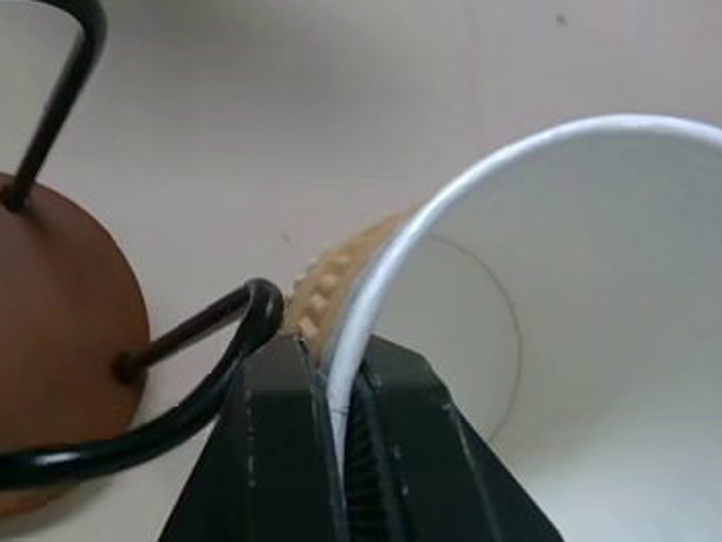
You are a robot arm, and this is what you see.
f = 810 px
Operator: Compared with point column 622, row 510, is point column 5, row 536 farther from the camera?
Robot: Yes.
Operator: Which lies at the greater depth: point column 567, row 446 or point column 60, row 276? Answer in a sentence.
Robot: Point column 60, row 276 is further away.
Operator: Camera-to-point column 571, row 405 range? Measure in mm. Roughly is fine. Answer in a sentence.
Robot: It's 147mm away.
